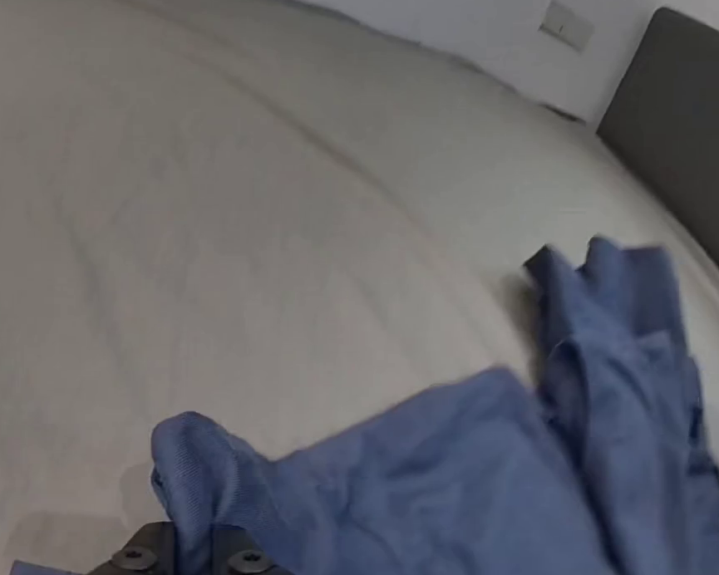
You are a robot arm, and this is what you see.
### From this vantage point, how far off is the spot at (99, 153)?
Its depth is about 317mm.

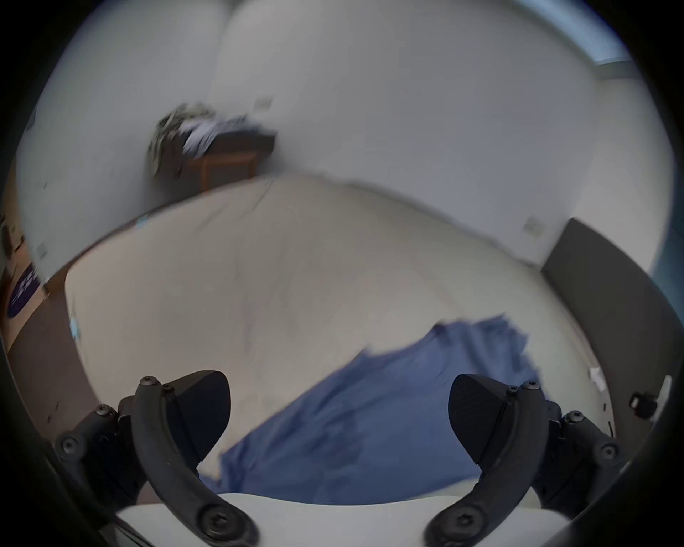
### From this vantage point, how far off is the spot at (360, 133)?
Its depth is about 1097mm.

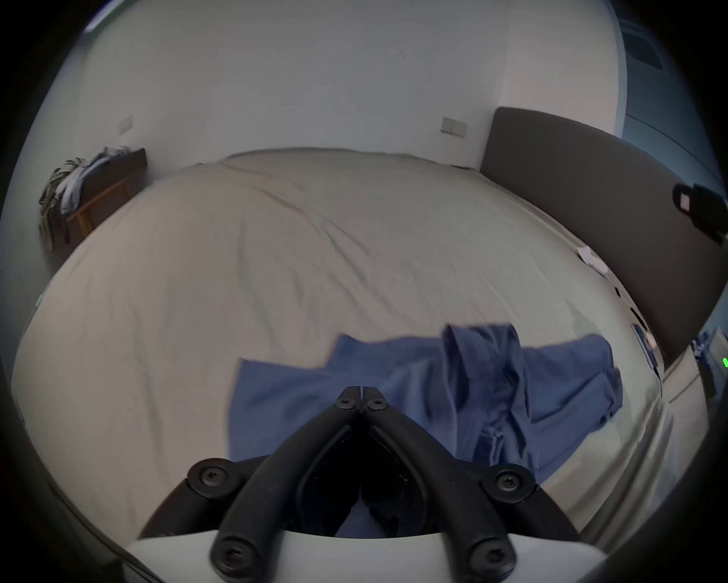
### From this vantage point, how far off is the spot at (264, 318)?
Its depth is about 208mm.

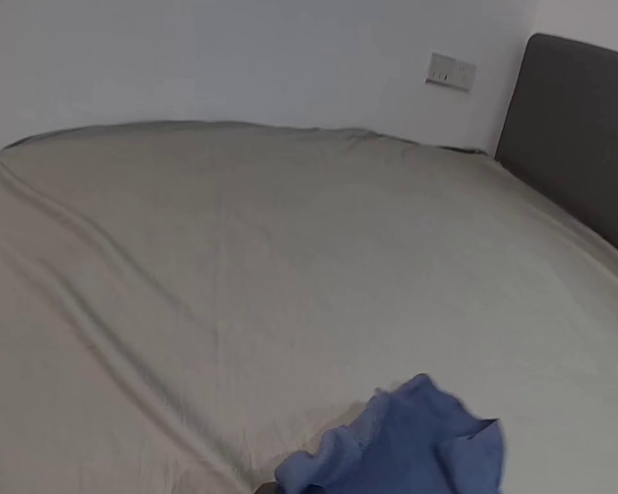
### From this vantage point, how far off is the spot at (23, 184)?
Its depth is about 598mm.

